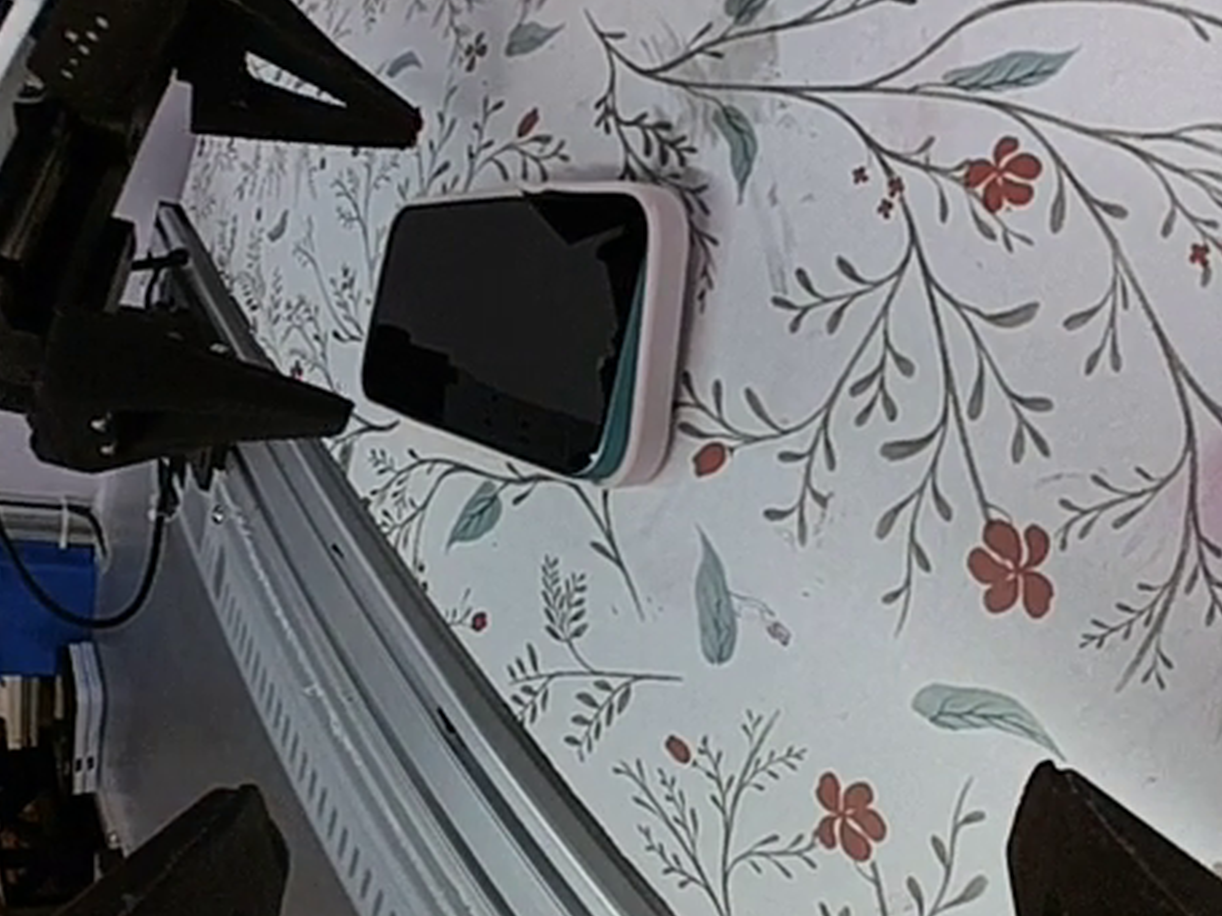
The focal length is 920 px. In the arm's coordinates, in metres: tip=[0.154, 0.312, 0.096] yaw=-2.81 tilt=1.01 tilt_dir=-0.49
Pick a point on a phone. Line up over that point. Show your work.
Phone: pixel (527, 315)
Where the gripper would land: (994, 727)
Error right in the image ≈ -0.112 m
Error up in the image ≈ 0.101 m
Image right, in the arm's axes = (cos(yaw), sin(yaw)) = (cos(-2.81), sin(-2.81)) = (-0.946, -0.326)
Image up, in the arm's axes = (-sin(yaw), cos(yaw)) = (0.326, -0.946)
Move = error right × image right + error up × image up = -0.112 × (-0.946, -0.326) + 0.101 × (0.326, -0.946) = (0.139, -0.059) m
Target = tip + move = (0.154, 0.312) + (0.139, -0.059) = (0.293, 0.253) m
Distance to move = √(0.139² + (-0.059)²) = 0.151 m
Lined up before moving (within 0.02 m)? 0.151 ≥ 0.02, so no
